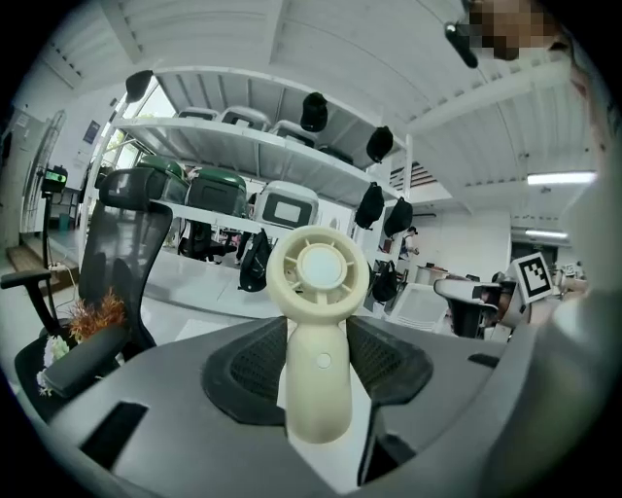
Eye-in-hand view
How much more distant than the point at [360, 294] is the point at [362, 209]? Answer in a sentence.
The camera's distance to the point at [362, 209] is greater than its distance to the point at [360, 294] by 63.6 centimetres.
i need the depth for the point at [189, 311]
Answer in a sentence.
The estimated depth of the point at [189, 311] from the camera is 51.4 centimetres.
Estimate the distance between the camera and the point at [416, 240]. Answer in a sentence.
Along the camera's viewing axis, the point at [416, 240] is 391.7 centimetres out.
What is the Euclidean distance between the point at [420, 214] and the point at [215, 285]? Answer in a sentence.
The distance from the point at [420, 214] to the point at [215, 285] is 518.2 centimetres.
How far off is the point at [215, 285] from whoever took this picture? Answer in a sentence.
Looking through the camera, the point at [215, 285] is about 72.8 centimetres away.
